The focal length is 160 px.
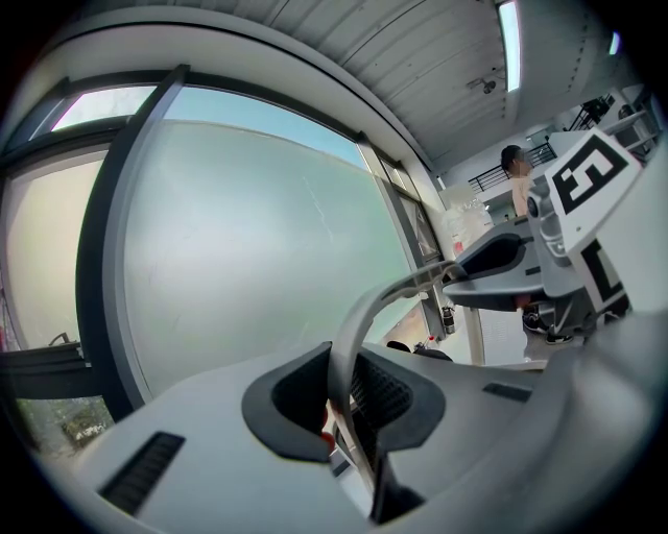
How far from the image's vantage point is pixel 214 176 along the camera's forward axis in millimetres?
461

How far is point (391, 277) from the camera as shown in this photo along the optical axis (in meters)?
1.012

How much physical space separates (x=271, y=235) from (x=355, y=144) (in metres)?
1.503

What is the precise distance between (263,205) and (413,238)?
1.154 metres

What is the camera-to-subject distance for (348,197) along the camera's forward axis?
3.136 ft

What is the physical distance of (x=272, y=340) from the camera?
45.6 cm

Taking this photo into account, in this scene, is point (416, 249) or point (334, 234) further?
point (416, 249)

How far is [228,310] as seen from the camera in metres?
0.402

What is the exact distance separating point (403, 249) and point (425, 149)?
7.660 ft

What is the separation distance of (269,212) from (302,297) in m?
0.359

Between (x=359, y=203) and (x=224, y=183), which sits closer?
(x=224, y=183)

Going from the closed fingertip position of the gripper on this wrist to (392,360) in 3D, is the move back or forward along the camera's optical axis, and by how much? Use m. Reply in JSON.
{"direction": "back", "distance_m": 0.034}

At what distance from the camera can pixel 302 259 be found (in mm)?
616

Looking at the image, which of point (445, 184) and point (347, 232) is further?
point (445, 184)

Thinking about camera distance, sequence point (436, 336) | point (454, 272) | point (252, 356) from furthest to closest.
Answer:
point (436, 336), point (252, 356), point (454, 272)

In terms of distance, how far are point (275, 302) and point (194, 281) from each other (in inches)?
10.08

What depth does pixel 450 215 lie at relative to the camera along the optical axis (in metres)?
0.737

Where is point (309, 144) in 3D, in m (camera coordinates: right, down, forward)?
(-0.173, -0.817, 0.898)

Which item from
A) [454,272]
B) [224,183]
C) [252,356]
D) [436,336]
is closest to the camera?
[454,272]

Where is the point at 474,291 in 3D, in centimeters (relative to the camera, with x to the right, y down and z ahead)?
(12.7, 2.4, 11.6)

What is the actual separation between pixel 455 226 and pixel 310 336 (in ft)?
2.933

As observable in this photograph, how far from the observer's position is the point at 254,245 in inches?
19.99

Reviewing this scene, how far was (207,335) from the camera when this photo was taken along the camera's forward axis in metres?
0.344

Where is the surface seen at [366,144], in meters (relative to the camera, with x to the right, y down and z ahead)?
(0.320, -1.236, 1.354)

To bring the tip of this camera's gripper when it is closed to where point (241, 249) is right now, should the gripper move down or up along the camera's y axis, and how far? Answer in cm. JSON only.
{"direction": "up", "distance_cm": 10.7}

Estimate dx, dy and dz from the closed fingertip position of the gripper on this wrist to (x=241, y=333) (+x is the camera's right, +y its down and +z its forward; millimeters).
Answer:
(-285, 146, 296)

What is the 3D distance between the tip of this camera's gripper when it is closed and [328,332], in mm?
527
